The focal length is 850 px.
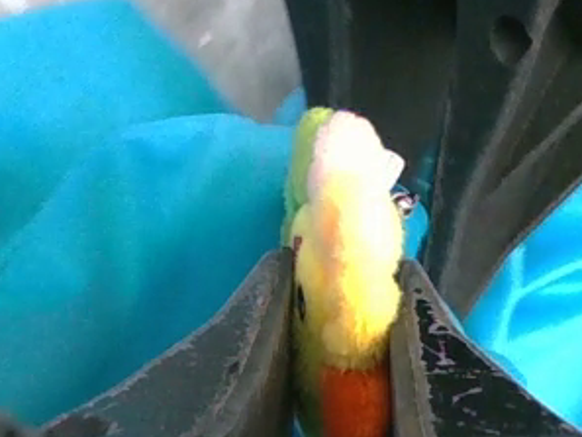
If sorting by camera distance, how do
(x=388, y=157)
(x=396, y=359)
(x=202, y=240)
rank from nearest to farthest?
(x=396, y=359)
(x=388, y=157)
(x=202, y=240)

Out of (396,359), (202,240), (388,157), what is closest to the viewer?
(396,359)

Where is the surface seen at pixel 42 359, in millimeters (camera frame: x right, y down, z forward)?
(-49, 28, 177)

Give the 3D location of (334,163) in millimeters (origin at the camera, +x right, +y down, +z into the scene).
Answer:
(7, -8, 124)

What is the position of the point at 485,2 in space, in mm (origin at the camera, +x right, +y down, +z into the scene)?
(36, -39, 150)

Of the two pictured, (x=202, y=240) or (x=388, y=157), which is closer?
(x=388, y=157)

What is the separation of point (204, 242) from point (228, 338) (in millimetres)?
81

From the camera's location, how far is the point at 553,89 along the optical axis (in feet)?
0.587

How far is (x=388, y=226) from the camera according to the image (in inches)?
4.57

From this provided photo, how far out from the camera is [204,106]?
26.1 centimetres

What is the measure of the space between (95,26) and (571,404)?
0.611ft

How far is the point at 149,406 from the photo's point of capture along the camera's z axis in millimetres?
85

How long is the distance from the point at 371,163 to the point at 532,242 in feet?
0.512

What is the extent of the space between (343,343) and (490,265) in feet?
0.280

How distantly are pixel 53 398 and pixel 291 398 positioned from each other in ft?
0.247

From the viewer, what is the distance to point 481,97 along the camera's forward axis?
16.0 centimetres

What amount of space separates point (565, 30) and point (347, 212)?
0.276 feet

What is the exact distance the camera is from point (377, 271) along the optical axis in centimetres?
11.1

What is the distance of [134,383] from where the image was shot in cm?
9.1

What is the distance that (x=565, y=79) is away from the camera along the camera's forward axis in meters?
0.179

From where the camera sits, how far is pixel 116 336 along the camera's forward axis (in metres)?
0.180
